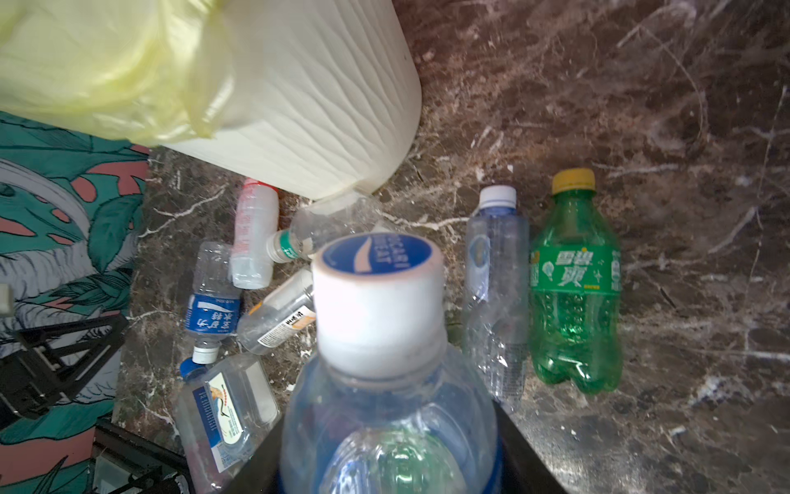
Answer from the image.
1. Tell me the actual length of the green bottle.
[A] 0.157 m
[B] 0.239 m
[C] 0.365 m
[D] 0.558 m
A
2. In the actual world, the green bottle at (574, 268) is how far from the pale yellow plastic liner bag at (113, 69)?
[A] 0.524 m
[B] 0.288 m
B
